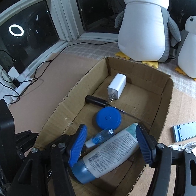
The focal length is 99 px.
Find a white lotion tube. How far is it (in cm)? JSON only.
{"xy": [110, 155], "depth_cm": 13.6}
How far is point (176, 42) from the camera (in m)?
0.214
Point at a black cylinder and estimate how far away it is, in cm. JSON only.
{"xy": [95, 100], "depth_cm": 21.3}
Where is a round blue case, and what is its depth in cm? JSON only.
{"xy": [109, 118], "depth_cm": 18.9}
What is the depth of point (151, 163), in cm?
6.0
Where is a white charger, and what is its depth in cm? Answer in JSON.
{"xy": [116, 87], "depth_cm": 19.6}
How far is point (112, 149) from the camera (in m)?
0.141
